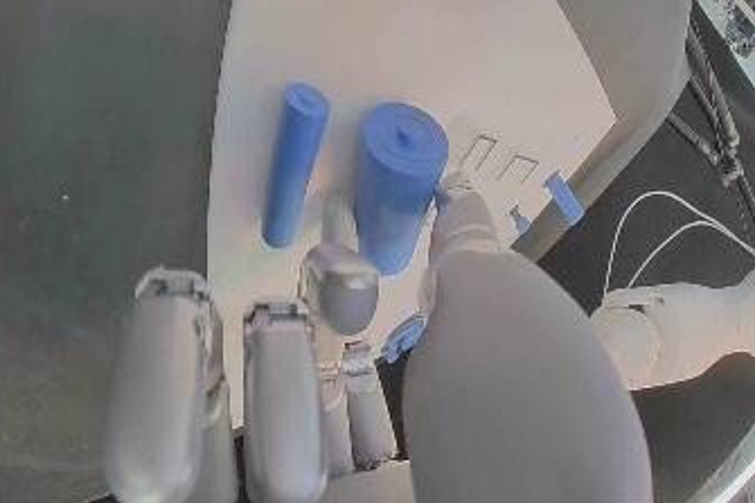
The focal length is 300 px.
(1) Tell me how long the thinner blue peg is, end to end. Report lengths in cm. Number only.
Solution: 5.0
(2) From where this photo was taken, how far away is the thinner blue peg? Report lengths in cm. Number only.
Solution: 8.6
